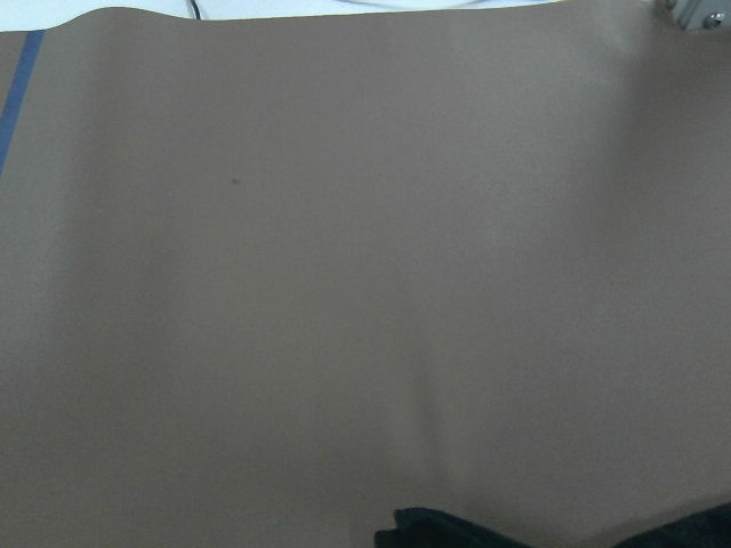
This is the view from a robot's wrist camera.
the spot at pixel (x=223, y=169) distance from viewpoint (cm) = 26.3
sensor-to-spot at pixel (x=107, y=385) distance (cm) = 21.5
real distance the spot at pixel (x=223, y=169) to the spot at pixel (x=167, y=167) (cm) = 2.8
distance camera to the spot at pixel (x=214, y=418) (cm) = 21.0
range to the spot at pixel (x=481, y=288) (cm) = 23.4
